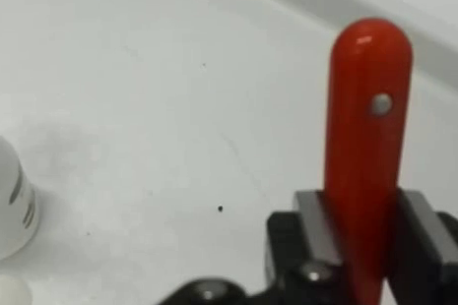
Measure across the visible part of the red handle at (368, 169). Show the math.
Actual span ≈ 1.7 cm
Edge pixels: (325, 164), (398, 173)
Span in pixels = √((398 - 325)² + (173 - 164)²) = 74 px
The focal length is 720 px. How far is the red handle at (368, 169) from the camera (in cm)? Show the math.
Distance = focal length × actual span / span in pixels = 720 × 1.7 / 74 = 16.5 cm
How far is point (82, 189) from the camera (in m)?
0.328
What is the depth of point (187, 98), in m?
0.351
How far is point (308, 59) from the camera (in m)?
0.367
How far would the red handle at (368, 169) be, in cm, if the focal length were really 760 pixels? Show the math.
Distance = focal length × actual span / span in pixels = 760 × 1.7 / 74 = 17.5 cm
